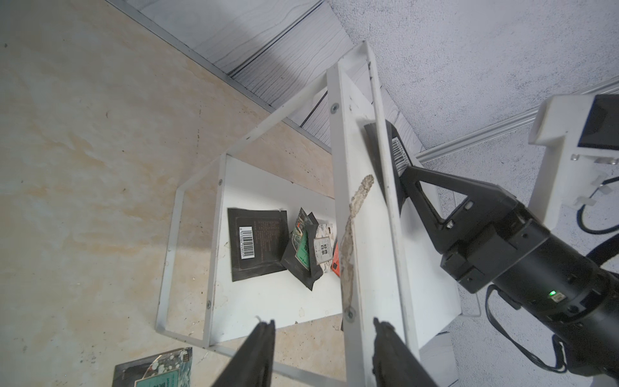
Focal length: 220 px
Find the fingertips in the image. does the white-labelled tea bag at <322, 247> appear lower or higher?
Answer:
higher
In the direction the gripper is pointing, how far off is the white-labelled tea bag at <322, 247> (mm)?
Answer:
221
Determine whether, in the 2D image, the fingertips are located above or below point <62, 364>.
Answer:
above
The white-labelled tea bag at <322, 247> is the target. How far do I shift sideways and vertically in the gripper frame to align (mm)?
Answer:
right 10, down 128
